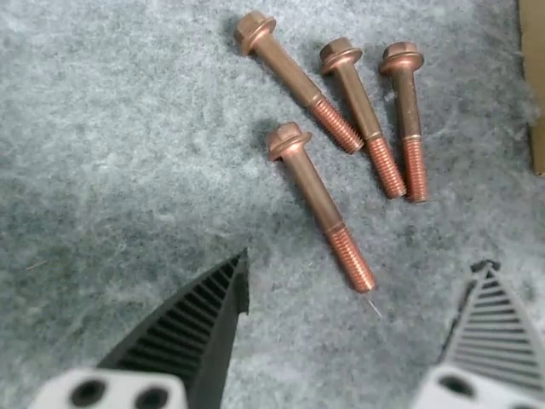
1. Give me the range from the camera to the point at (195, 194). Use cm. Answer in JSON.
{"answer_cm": 15.4}
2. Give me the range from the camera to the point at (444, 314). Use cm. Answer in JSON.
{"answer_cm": 16.6}
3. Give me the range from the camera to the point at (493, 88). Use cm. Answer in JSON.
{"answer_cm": 20.8}
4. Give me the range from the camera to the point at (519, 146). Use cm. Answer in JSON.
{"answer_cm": 20.1}
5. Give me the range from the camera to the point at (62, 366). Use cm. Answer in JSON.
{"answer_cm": 12.8}
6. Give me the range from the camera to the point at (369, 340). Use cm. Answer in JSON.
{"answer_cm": 15.5}
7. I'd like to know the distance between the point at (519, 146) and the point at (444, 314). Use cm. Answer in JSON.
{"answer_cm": 10.1}
